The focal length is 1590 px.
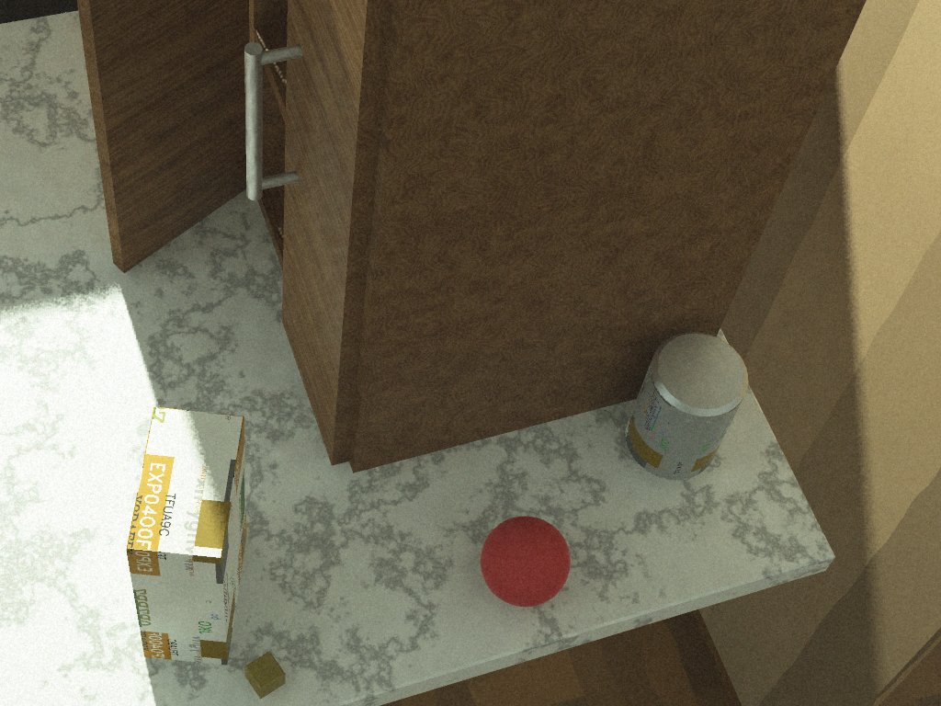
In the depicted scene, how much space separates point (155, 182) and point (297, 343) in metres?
0.17

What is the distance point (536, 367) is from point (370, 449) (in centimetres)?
14.2

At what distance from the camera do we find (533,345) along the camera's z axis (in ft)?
3.81

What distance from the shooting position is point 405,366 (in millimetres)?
1124

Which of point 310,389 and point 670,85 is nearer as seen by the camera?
point 670,85

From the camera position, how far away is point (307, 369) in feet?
4.06

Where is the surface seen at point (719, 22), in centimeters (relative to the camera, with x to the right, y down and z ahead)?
(14.2, -18.9, 91.2)

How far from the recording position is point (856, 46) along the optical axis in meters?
1.42

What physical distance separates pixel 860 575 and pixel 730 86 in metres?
0.82

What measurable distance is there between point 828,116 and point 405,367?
582 millimetres

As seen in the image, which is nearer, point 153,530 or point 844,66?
point 153,530

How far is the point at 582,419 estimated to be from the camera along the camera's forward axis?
4.219ft

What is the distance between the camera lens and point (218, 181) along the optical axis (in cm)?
132.4

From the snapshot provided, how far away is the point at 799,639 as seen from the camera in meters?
1.83

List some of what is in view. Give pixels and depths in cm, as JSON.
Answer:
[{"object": "box", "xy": [189, 535], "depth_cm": 99.7}, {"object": "block", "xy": [265, 675], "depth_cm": 112.3}]

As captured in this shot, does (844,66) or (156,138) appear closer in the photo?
(156,138)

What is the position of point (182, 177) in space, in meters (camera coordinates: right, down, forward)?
(-0.231, -0.140, 1.277)

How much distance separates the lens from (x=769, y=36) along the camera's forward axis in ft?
3.08
